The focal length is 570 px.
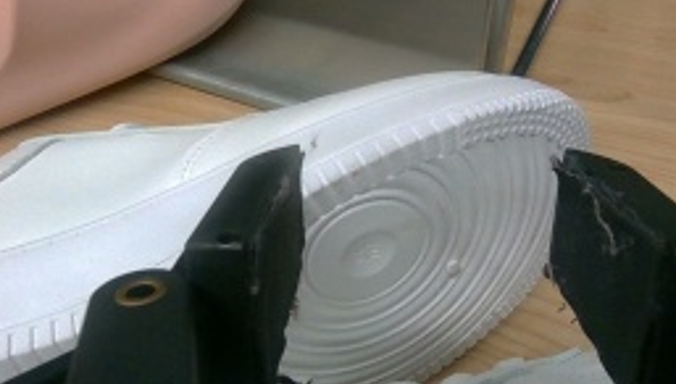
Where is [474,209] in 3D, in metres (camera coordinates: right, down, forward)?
(0.042, 0.005, 0.172)

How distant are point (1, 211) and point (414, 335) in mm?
134

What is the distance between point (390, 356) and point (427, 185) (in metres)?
0.067

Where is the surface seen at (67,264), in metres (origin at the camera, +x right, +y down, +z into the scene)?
(-0.072, 0.019, 0.158)

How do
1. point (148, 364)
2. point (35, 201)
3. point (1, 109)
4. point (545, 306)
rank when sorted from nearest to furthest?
point (148, 364), point (35, 201), point (545, 306), point (1, 109)

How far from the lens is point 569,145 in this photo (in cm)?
17.7

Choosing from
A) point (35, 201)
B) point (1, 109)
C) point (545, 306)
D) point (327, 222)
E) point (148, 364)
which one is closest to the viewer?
point (148, 364)

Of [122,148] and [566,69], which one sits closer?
[122,148]

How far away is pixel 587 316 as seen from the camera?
0.089 m

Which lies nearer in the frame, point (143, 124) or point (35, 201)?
point (35, 201)

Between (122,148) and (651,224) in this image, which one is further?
(122,148)

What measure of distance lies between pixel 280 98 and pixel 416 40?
0.094 meters

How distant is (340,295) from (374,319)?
1.8cm

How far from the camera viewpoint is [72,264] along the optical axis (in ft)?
0.518

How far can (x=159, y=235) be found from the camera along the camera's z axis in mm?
153

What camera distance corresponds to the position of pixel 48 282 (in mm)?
155

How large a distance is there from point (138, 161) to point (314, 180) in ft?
0.229

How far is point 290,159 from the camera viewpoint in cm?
10.3

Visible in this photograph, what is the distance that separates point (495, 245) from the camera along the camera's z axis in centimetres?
18.6

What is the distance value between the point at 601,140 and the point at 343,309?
18.3 centimetres

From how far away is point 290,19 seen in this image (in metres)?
0.366

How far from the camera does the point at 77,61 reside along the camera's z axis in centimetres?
31.3

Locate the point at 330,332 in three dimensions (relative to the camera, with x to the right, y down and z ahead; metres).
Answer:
(-0.002, 0.042, 0.175)
